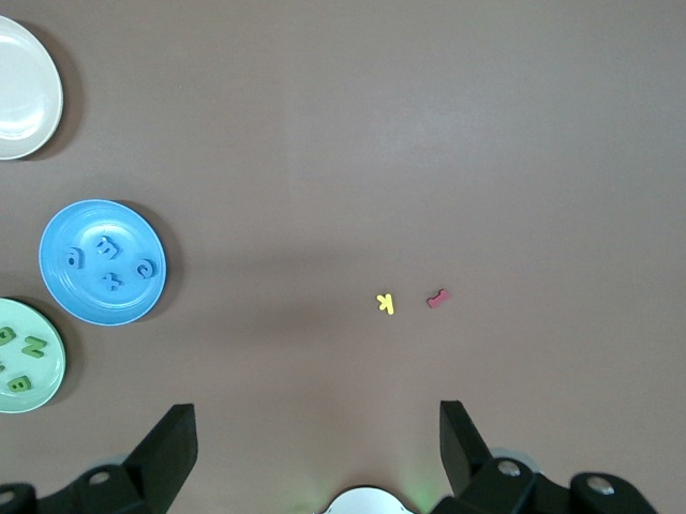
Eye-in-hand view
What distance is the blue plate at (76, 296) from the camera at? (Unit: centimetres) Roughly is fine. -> Approx. 65 centimetres.
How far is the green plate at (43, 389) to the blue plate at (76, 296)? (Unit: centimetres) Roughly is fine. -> Approx. 18 centimetres.
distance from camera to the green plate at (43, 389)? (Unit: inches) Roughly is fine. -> Approx. 27 inches.
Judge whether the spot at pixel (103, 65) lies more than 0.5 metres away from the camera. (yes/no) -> Yes.
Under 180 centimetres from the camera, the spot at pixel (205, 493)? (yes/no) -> Yes.
